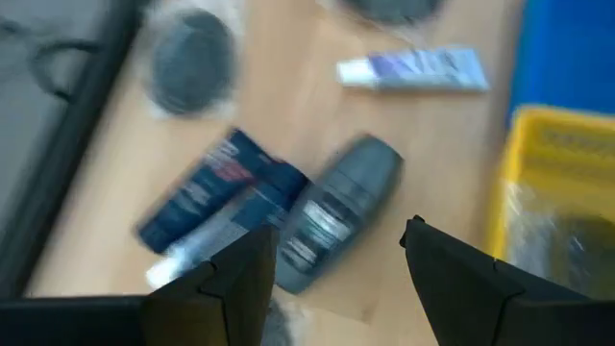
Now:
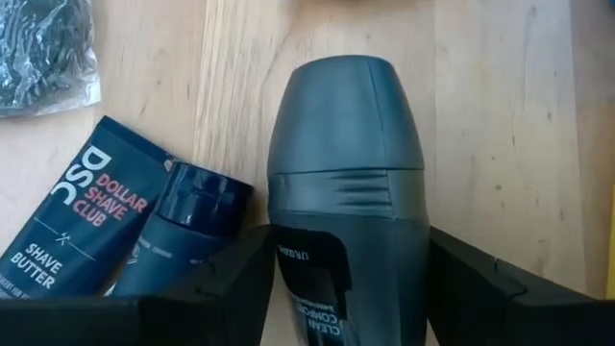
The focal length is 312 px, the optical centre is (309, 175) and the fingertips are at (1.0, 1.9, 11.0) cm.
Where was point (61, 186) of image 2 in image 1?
[210, 160]
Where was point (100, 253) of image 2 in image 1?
[225, 195]
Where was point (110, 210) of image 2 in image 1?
[234, 176]
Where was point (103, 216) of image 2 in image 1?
[230, 178]
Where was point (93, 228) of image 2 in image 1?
[224, 182]
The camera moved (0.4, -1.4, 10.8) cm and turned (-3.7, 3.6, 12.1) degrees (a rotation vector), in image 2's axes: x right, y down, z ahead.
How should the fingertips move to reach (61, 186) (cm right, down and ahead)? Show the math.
Match in image 1: (210, 160)
Lens distortion: small
With the camera's turn undone = (210, 160) rotated by (3.7, -3.6, -12.1) degrees = (185, 163)
Parallax in x = 185 − 61 = 124 px
Pixels from centre = 185 − 309 = -124 px
Depth = (focal length × move right − pixels from centre × move ahead) ÷ parallax = (312 × 0.4 − (-124) × 10.8) ÷ 124 = (124.8 − (-1339.2)) ÷ 124 = 1464 ÷ 124 = 11.8 cm
Right of the camera = (x − centre x) × depth ÷ focal length = (61 − 309) × 11.8 ÷ 312 = -9.4 cm
Down from the camera = (y − centre y) × depth ÷ focal length = (186 − 175) × 11.8 ÷ 312 = 0.4 cm
Offset = (right, down, depth) − fingertips = (-9.4, 0.4, 11.8) − (1.0, 1.9, 11.0) = (-10.4, -1.5, 0.8) cm
Between the fingers? no
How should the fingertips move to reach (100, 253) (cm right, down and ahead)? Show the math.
Match in image 1: (225, 195)
Lens distortion: small
With the camera's turn undone = (225, 195) rotated by (3.7, -3.6, -12.1) degrees = (208, 195)
Parallax in x = 208 − 100 = 108 px
Pixels from centre = 208 − 309 = -101 px
Depth = (focal length × move right − pixels from centre × move ahead) ÷ parallax = (312 × 0.4 − (-101) × 10.8) ÷ 108 = (124.8 − (-1090.8)) ÷ 108 = 1215.6 ÷ 108 = 11.3 cm
Right of the camera = (x − centre x) × depth ÷ focal length = (100 − 309) × 11.3 ÷ 312 = -7.6 cm
Down from the camera = (y − centre y) × depth ÷ focal length = (253 − 175) × 11.3 ÷ 312 = 2.8 cm
Offset = (right, down, depth) − fingertips = (-7.6, 2.8, 11.3) − (1.0, 1.9, 11.0) = (-8.6, 0.9, 0.3) cm
Between the fingers? no
